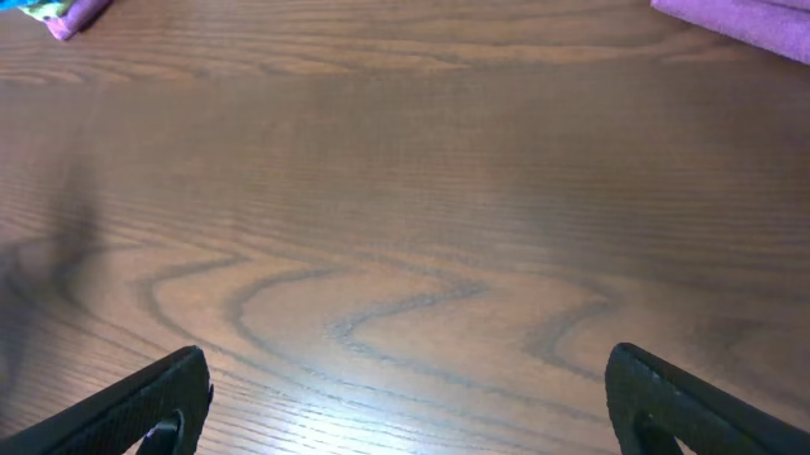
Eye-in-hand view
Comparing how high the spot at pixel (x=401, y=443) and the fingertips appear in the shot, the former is lower.
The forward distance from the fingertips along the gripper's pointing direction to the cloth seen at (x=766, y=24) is 9 in.
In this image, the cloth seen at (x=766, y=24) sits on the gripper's right.
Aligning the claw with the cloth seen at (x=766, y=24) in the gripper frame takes 9 in right and 3 in up.
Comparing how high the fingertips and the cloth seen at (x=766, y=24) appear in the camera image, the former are lower.
